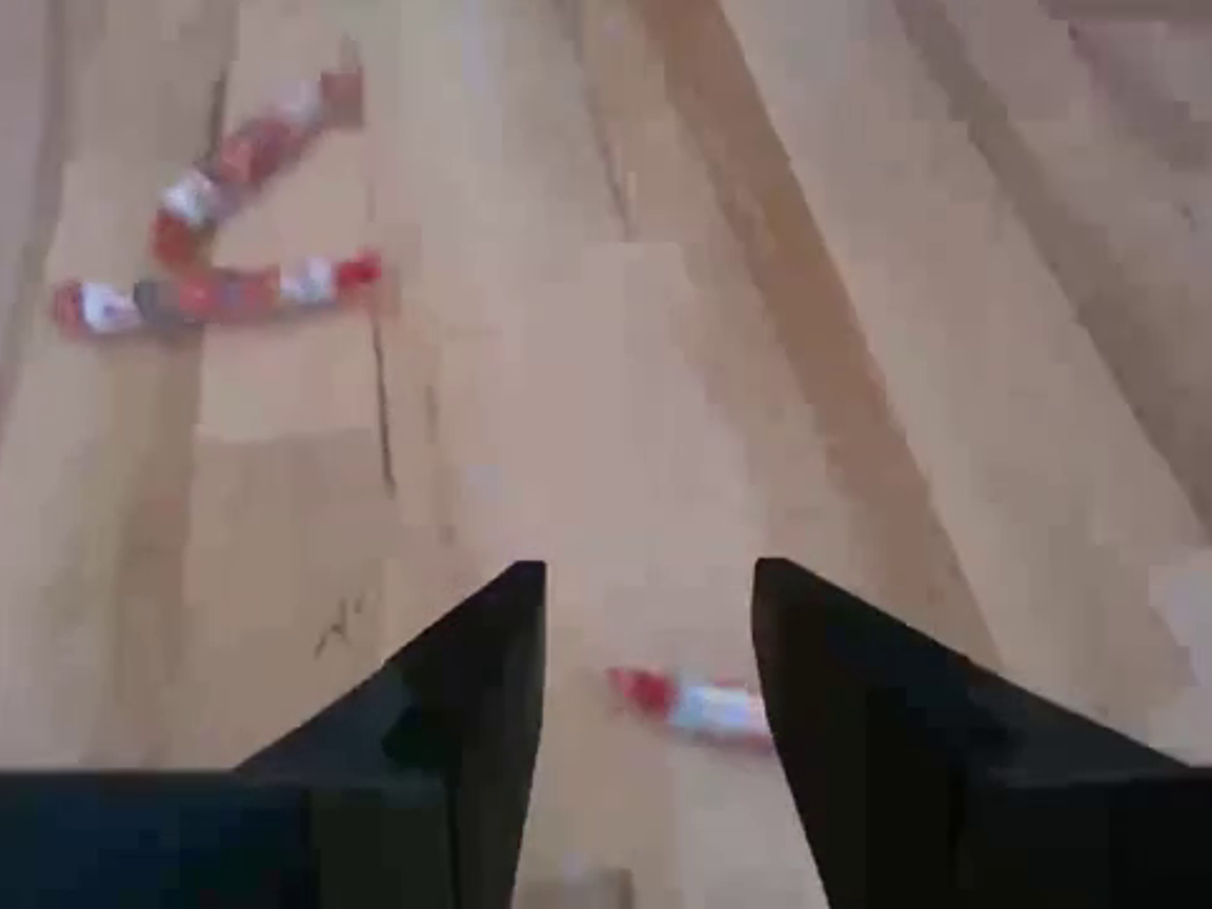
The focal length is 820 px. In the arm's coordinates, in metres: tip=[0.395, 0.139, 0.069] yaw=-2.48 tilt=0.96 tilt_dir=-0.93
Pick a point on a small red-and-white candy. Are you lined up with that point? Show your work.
Small red-and-white candy: pixel (690, 708)
Going straight down, the gripper lands at: (620, 743)
Offset right in the image ≈ 0.014 m
Offset up in the image ≈ 0.007 m
Image right, in the arm's axes = (cos(yaw), sin(yaw)) = (cos(-2.48), sin(-2.48)) = (-0.789, -0.614)
Image up, in the arm's axes = (-sin(yaw), cos(yaw)) = (0.614, -0.789)
Move = offset right × image right + offset up × image up = 0.014 × (-0.789, -0.614) + 0.007 × (0.614, -0.789) = (-0.007, -0.014) m
New position = tip + move = (0.395, 0.139) + (-0.007, -0.014) = (0.388, 0.125) m
Length of the move = √((-0.007)² + (-0.014)²) = 0.016 m
Lined up (within 0.02 m)? 0.016 < 0.02, so yes
